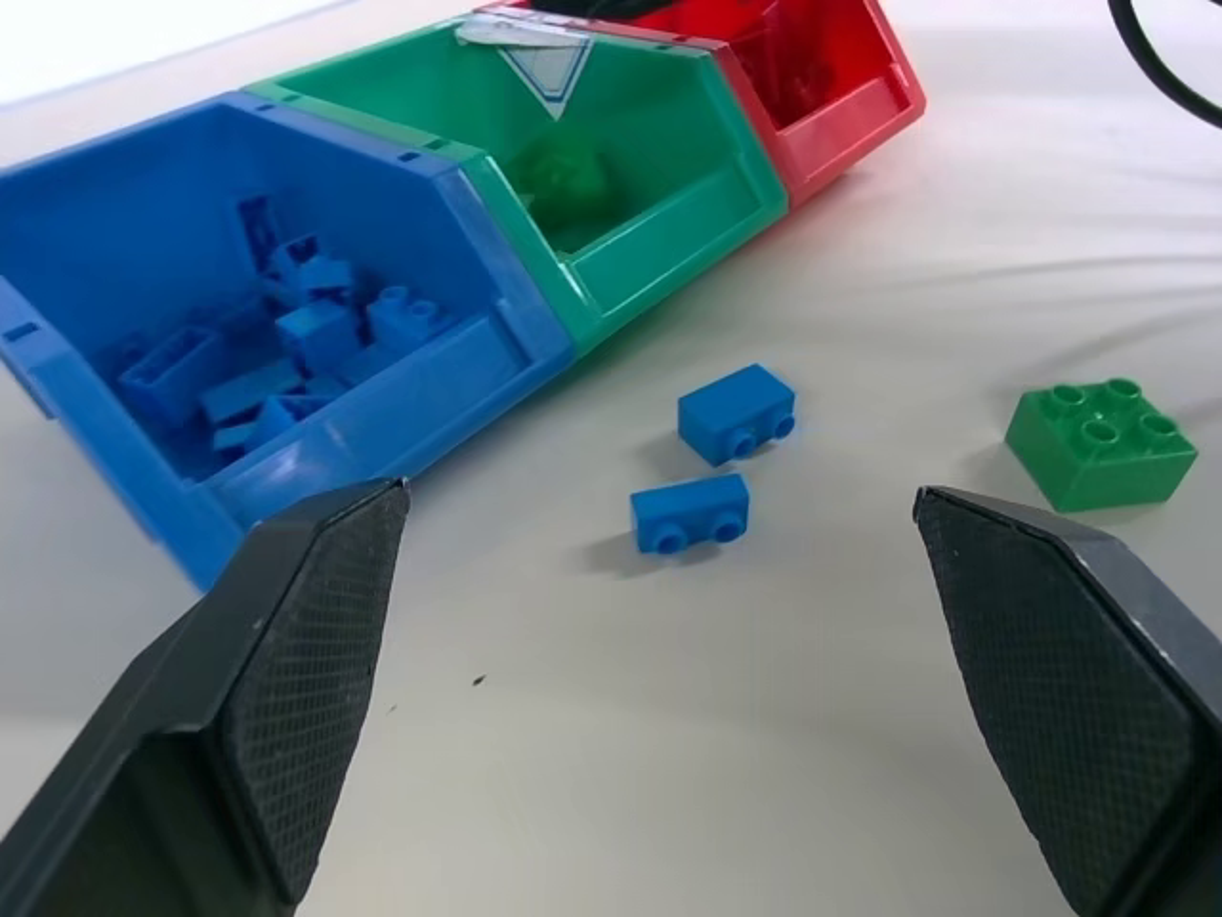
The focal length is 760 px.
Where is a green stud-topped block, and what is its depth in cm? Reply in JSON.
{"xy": [1096, 447], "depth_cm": 20.0}
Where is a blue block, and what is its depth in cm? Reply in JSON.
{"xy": [739, 411], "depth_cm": 22.8}
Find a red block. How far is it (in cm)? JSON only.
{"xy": [821, 75], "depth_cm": 35.9}
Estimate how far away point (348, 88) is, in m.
0.30
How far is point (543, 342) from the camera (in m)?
0.23
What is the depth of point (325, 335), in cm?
24.7
